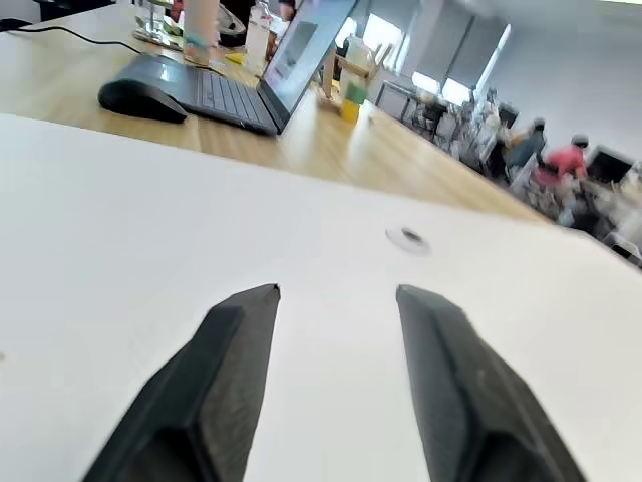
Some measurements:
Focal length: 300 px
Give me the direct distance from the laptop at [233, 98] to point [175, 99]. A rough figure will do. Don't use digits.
one hundred thirty-four millimetres

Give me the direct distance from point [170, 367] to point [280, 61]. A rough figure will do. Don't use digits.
seven hundred twenty-one millimetres

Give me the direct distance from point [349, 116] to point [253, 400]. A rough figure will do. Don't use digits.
eight hundred twenty-two millimetres

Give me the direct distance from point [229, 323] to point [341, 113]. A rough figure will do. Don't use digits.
eight hundred thirty-one millimetres

